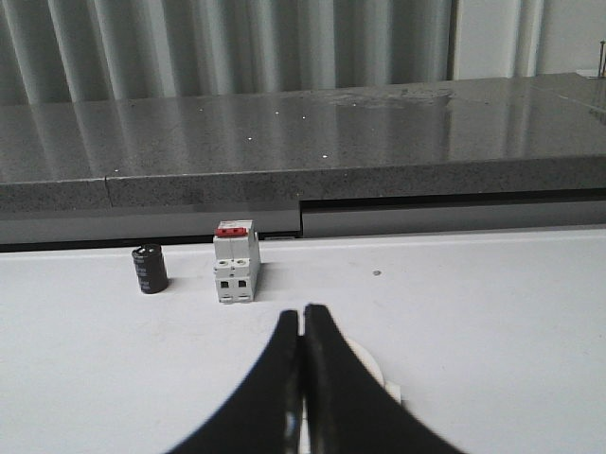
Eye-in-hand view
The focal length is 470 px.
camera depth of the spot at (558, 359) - 14.7 in
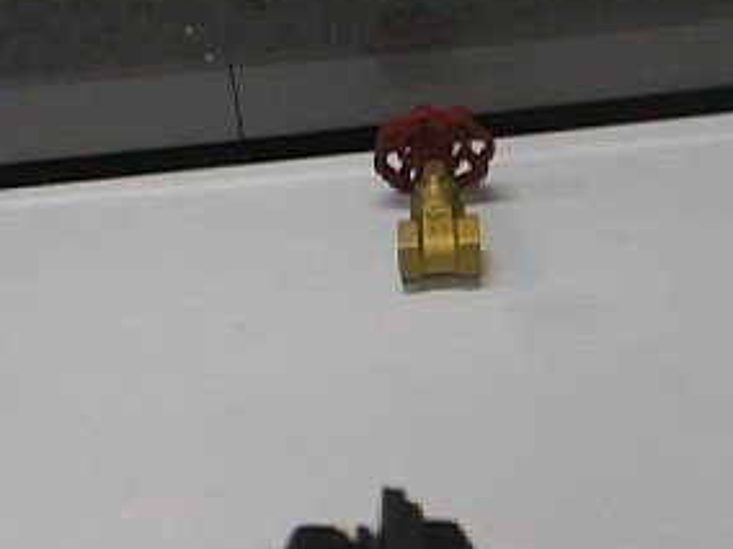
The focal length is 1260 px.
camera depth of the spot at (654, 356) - 18.4 in
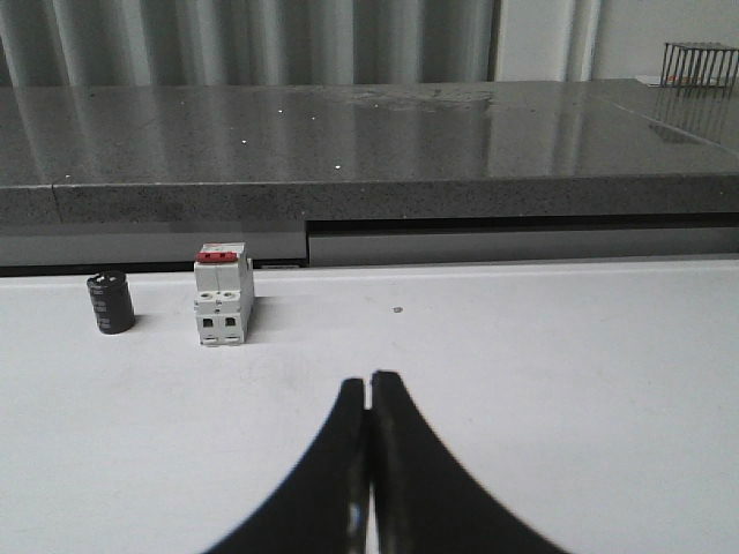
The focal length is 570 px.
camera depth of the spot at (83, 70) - 39.2 in
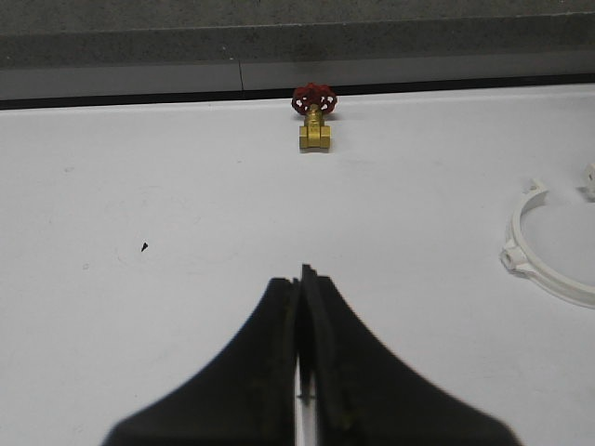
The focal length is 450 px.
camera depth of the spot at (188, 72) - 21.5 in
